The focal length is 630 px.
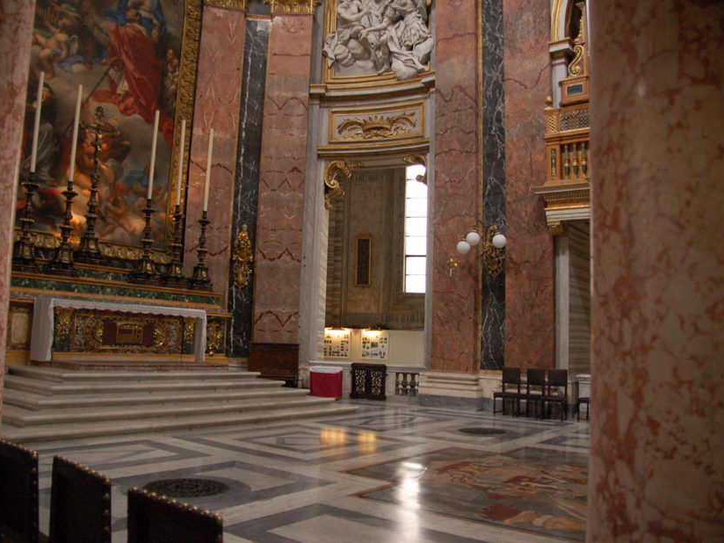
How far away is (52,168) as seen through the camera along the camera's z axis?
440 inches

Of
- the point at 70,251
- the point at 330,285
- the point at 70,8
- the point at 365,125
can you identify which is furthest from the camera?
the point at 330,285

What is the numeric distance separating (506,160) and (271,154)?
5.22m

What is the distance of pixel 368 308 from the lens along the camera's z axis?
20640 mm

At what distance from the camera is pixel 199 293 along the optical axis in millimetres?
11137

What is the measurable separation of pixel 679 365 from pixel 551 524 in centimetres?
305

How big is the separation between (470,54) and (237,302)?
7.09 meters

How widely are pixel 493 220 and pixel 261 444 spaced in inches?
269

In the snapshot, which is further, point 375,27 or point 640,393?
point 375,27

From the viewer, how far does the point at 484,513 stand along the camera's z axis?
435cm

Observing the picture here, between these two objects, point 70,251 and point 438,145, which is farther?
point 438,145

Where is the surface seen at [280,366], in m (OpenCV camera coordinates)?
(-1.69, 1.99, 13.09)

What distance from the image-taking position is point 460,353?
39.0ft

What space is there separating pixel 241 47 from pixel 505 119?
6354mm

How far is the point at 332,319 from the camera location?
20798 millimetres

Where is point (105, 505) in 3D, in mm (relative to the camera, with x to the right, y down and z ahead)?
(-820, 750, 2011)

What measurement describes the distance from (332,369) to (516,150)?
18.5 feet

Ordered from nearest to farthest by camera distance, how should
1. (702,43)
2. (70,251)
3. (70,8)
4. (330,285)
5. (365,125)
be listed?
(702,43) < (70,251) < (70,8) < (365,125) < (330,285)

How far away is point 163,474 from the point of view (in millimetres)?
5127

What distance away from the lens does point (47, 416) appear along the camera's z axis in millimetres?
6841

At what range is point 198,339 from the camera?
35.2ft

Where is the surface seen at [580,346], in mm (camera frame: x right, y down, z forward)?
(4057, 1396, 11651)

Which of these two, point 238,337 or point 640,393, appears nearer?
point 640,393
